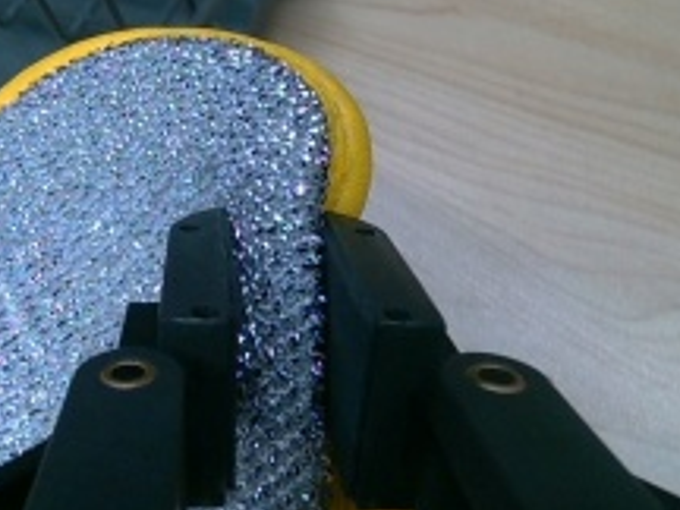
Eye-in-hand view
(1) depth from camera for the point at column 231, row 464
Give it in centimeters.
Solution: 8 centimeters
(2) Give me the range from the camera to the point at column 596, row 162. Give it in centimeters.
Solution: 22 centimeters
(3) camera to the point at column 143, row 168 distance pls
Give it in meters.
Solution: 0.12 meters
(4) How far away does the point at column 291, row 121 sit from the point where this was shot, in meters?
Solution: 0.11 meters
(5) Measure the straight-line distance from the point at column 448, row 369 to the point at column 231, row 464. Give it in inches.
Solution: 1 inch
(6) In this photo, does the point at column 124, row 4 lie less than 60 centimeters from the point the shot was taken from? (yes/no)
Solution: yes
